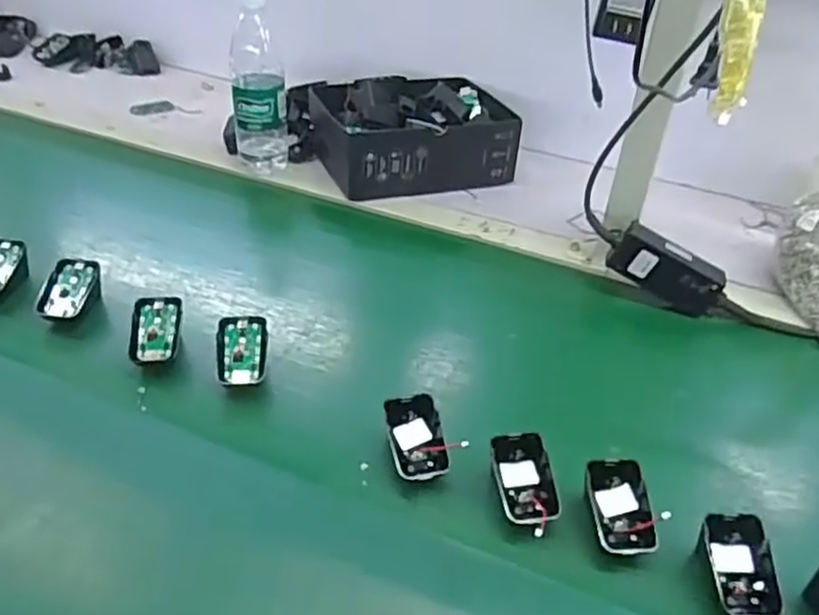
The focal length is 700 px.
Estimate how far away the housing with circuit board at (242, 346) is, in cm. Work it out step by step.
Opposite edges: (241, 316), (241, 386)
Physical size ≈ 6.3 cm
Apparent size = 386 − 316 = 70 px
Depth = focal length × physical size / apparent size = 700 × 6.3 / 70 = 63.0 cm
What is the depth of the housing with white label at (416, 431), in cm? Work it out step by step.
Opposite edges: (407, 397), (425, 481)
Physical size ≈ 6.9 cm
Apparent size = √((425 − 407)² + (481 − 397)²) = 86 px
Depth = focal length × physical size / apparent size = 700 × 6.9 / 86 = 56.2 cm
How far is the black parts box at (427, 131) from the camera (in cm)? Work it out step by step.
Opposite edges: (312, 145), (522, 123)
Physical size ≈ 28.6 cm
Apparent size = √((522 − 312)² + (145 − 123)²) = 211 px
Depth = focal length × physical size / apparent size = 700 × 28.6 / 211 = 94.9 cm
